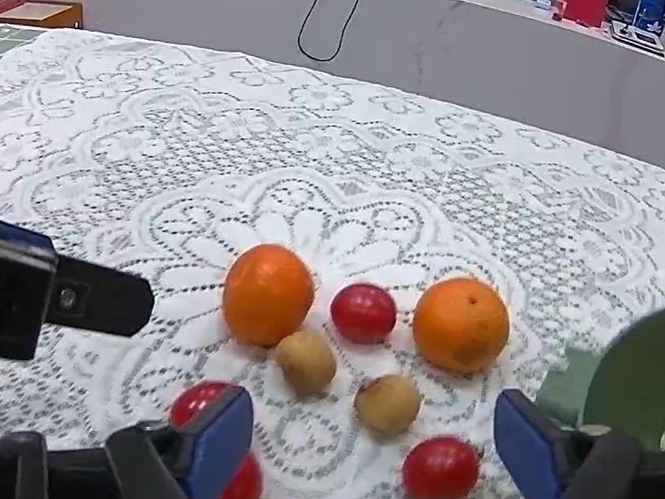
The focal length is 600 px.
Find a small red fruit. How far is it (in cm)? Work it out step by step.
Pixel: (365, 313)
Edge pixels: (330, 313), (396, 313)
Size in the image = 396 - 330 = 66 px
Actual size: about 3.2 cm
Depth = focal length * actual size / size in the image = 600 * 3.2 / 66 = 29.1 cm
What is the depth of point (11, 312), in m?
0.096
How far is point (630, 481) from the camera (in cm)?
8.1
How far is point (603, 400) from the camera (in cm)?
20.0
